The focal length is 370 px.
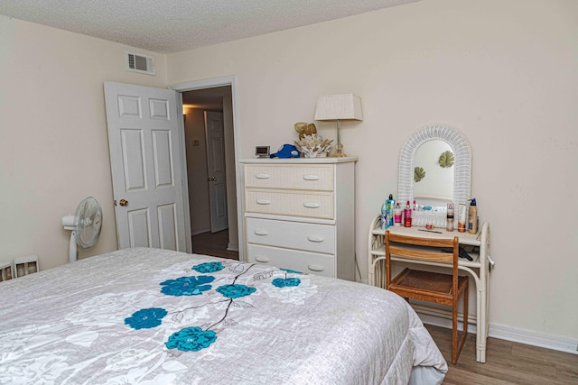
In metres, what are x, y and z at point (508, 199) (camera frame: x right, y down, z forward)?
(1.52, 0.05, 2.58)

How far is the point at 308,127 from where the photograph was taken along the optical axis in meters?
3.10

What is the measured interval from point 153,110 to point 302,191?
6.07 feet

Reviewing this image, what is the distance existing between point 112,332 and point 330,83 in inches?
98.3

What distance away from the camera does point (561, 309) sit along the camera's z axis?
8.19 ft

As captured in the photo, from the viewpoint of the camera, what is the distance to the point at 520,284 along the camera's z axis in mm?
2607

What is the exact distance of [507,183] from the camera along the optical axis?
8.45ft

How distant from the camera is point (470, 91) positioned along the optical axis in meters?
2.63

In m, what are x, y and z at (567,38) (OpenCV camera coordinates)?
(1.74, -0.97, 2.33)

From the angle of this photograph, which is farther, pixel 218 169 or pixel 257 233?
pixel 218 169

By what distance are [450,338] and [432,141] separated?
4.74 feet

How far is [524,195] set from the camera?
99.8 inches

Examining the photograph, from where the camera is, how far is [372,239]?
2.74 metres

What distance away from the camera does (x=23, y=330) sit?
1.40 m

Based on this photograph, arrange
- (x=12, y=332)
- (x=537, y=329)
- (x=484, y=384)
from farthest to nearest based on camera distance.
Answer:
(x=537, y=329), (x=484, y=384), (x=12, y=332)

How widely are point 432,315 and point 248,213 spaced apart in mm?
1683

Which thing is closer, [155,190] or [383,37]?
[383,37]

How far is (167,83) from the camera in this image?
4090 mm

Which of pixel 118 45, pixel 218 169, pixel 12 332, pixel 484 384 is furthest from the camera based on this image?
pixel 218 169

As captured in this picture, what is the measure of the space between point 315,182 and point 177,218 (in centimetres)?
185

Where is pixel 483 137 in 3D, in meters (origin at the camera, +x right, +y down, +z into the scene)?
(1.37, -0.39, 2.62)

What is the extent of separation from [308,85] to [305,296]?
213 cm

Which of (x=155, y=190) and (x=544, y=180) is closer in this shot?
(x=544, y=180)
